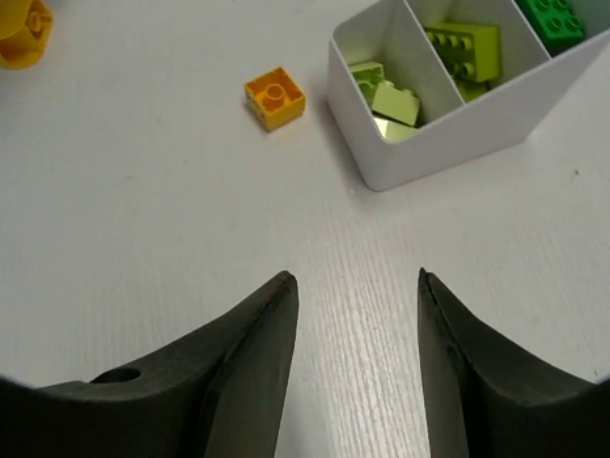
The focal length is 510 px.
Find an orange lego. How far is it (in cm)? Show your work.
Position in the image: (275, 96)
Edges: (263, 75), (288, 121)
Apparent size = sqrt((288 - 263)^2 + (121 - 75)^2) = 52 px
Physical size ≈ 3.8 cm
Distance = focal length * physical size / apparent size = 510 * 3.8 / 52 = 37.3 cm
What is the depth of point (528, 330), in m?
0.35
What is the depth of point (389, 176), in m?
0.35
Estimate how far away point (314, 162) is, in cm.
37.3
